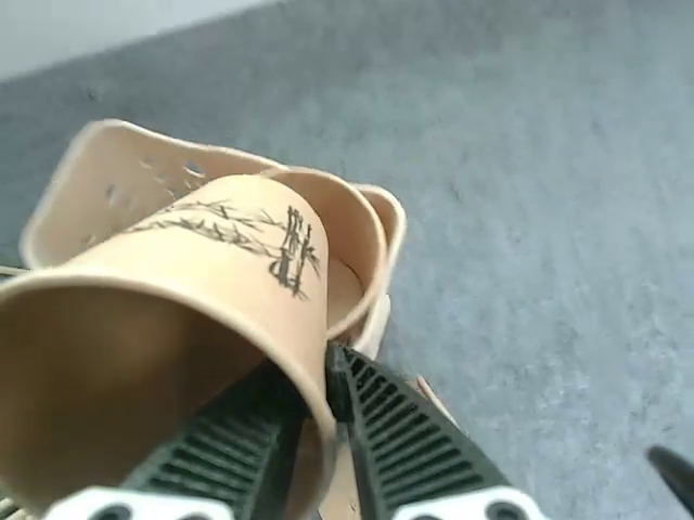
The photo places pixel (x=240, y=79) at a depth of four hundred eighteen millimetres.
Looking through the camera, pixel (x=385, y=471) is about eighty-six millimetres away.
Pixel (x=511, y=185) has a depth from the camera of three hundred sixty-three millimetres.
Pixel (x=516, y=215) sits three hundred fifty-five millimetres from the camera.
